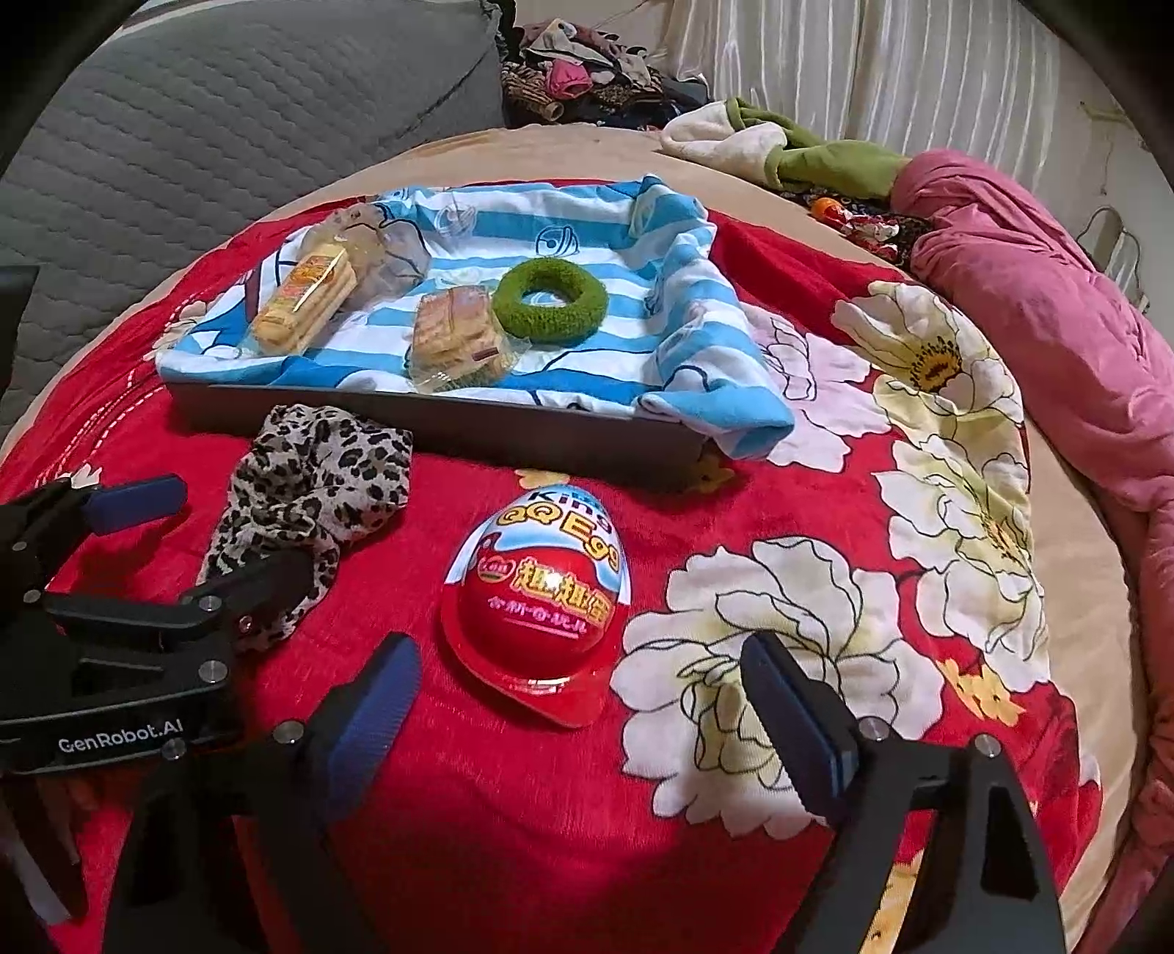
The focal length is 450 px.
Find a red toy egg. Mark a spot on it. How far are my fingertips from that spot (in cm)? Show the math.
Where the fingertips would meet: at (586, 637), depth ~ 12.9 cm
Red toy egg: at (543, 602), depth ~ 11.0 cm
Ahead = object depth - fingertip depth = 11.0 - 12.9 = -1.9 cm
Right of the fingertips ~ -1.1 cm
Down from the fingertips ~ -1.5 cm
Straight-line distance = sqrt(ahead**2 + right**2 + down**2) = sqrt((-1.9)**2 + (-1.1)**2 + (-1.5)**2) = 2.7 cm
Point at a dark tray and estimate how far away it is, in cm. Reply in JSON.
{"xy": [440, 429], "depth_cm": 17.2}
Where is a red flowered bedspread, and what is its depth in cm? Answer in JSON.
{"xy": [734, 844], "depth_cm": 9.5}
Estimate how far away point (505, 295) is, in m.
0.233
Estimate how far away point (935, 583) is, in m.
0.138
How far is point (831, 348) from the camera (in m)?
0.243
